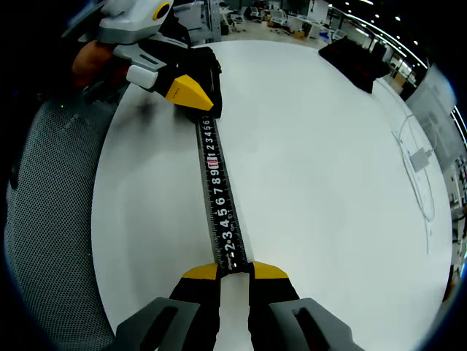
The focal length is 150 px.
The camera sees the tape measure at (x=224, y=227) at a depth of 4.6 in.
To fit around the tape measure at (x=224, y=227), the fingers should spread 0.9 in.
